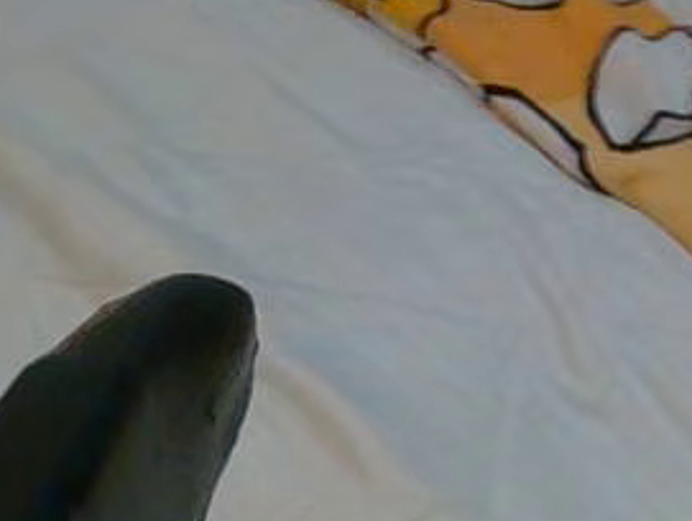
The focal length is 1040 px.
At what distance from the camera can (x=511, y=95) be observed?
1.702 ft

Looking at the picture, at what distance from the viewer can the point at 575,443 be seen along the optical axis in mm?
334

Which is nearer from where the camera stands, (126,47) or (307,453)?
(307,453)

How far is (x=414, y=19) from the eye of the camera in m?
0.589

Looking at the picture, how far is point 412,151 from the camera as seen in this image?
18.98 inches

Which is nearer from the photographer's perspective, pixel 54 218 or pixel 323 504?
pixel 323 504

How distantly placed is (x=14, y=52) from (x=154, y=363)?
50.4 cm

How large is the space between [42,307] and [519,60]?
11.19 inches

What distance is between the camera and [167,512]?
0.279ft

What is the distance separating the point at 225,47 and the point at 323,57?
52 mm

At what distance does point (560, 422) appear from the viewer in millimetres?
341

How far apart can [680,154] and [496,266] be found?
0.117 metres

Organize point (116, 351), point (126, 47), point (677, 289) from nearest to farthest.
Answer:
point (116, 351) < point (677, 289) < point (126, 47)

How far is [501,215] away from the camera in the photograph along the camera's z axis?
440 millimetres

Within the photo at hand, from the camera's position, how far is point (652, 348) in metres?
0.372

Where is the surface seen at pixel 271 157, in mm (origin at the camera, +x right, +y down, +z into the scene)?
(-33, -47, 475)

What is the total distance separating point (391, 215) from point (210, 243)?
0.075 metres

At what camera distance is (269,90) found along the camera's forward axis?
529mm

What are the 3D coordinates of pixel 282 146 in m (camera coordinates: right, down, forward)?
(-0.029, -0.052, 0.484)

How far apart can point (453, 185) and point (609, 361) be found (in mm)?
125

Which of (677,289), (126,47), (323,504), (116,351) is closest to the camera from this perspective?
(116,351)

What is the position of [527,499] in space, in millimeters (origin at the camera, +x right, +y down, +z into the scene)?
(55, 73, 315)
